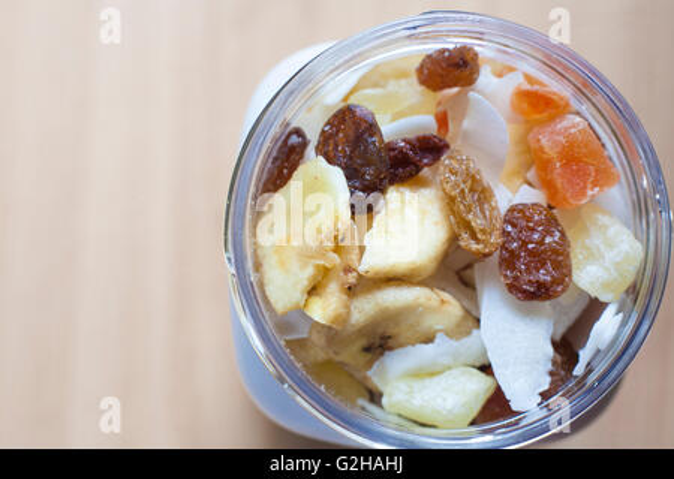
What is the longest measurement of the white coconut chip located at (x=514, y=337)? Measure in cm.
2.6 centimeters.
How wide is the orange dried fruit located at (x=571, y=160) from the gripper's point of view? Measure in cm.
1.5 centimeters.
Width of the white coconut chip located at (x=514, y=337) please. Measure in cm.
1.2 centimeters.
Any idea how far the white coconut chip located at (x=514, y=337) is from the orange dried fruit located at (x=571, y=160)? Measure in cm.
3.2 centimeters.
